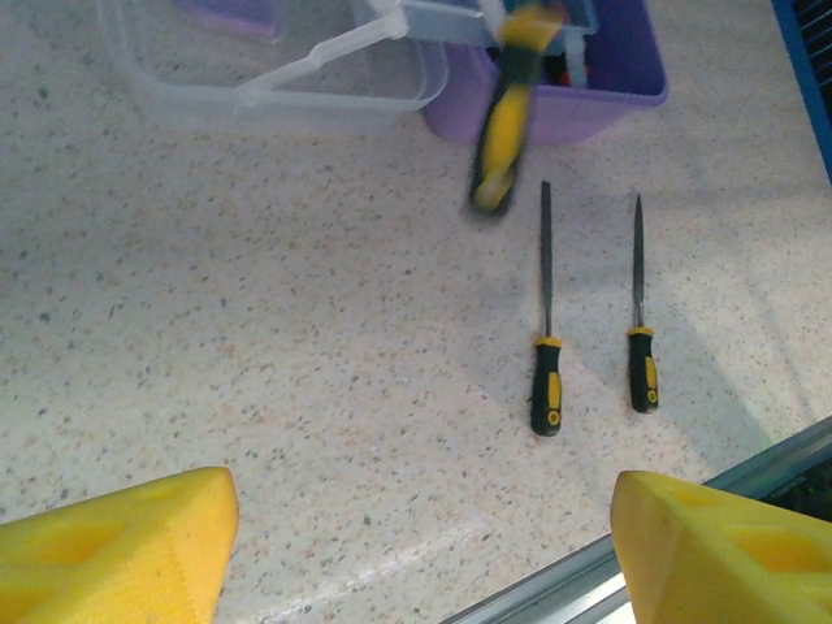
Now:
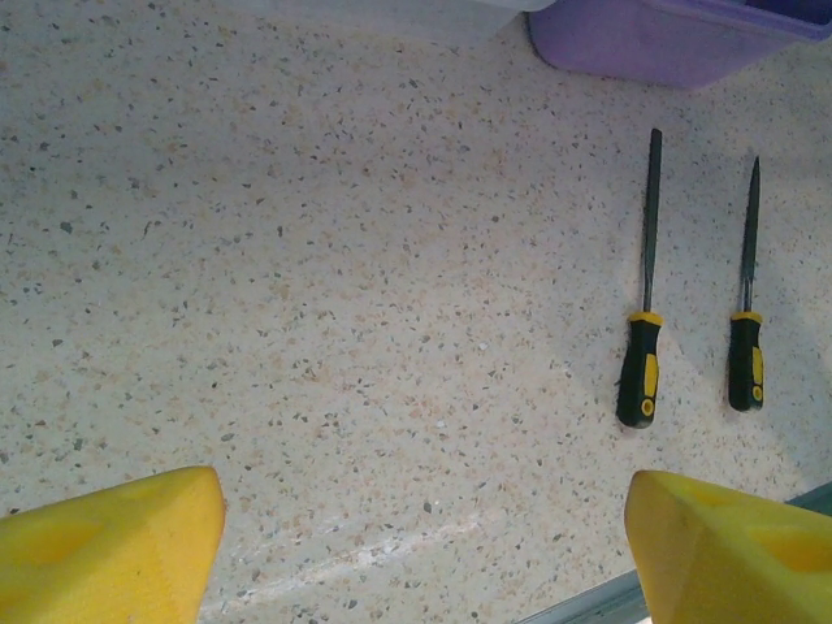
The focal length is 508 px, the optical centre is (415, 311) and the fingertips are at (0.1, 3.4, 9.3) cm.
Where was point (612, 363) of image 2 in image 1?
[522, 382]
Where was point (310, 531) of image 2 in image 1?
[266, 549]
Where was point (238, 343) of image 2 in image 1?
[194, 398]
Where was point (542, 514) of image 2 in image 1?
[470, 518]
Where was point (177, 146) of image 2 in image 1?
[133, 242]
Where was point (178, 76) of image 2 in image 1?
[130, 185]
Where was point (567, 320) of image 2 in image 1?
[479, 350]
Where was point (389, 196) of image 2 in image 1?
[314, 264]
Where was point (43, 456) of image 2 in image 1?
[35, 507]
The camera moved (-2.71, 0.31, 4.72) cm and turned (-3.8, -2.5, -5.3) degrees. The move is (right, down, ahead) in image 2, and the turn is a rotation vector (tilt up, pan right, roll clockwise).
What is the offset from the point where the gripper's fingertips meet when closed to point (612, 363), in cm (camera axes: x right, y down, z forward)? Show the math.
Same point in image 1: (522, 382)
Lens distortion: small
Corrected for the turn = (522, 382) rotated by (3.8, 2.5, 5.3) degrees = (539, 359)
Parallax in x = 539 - 612 = -73 px
Pixels from centre = 539 - 415 = 124 px
Depth = (focal length × move right - pixels from centre × move ahead) / parallax = (508 × (-2.71) - 124 × 4.72) / (-73) = (-1376.68 - 585.28) / (-73) = -1961.96 / (-73) = 26.9 cm
Right of the camera = (x - centre x) × depth / focal length = (612 - 415) × 26.9 / 508 = 10.4 cm
Down from the camera = (y - centre y) × depth / focal length = (363 - 311) × 26.9 / 508 = 2.8 cm
Offset = (right, down, depth) - fingertips = (10.4, 2.8, 26.9) - (0.1, 3.4, 9.3) = (10.3, -0.6, 17.6) cm
Between the fingers? no
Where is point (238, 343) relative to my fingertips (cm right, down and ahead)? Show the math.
Same point in image 1: (194, 398)
Lens distortion: small
Corrected for the turn = (194, 398) rotated by (3.8, 2.5, 5.3) degrees = (216, 343)
Parallax in x = 216 - 238 = -22 px
Pixels from centre = 216 - 415 = -199 px
Depth = (focal length × move right - pixels from centre × move ahead) / parallax = (508 × (-2.71) - (-199) × 4.72) / (-22) = (-1376.68 - (-939.28)) / (-22) = -437.4 / (-22) = 19.9 cm
Right of the camera = (x - centre x) × depth / focal length = (238 - 415) × 19.9 / 508 = -6.9 cm
Down from the camera = (y - centre y) × depth / focal length = (343 - 311) × 19.9 / 508 = 1.3 cm
Offset = (right, down, depth) - fingertips = (-6.9, 1.3, 19.9) - (0.1, 3.4, 9.3) = (-7.0, -2.1, 10.6) cm
Between the fingers? no
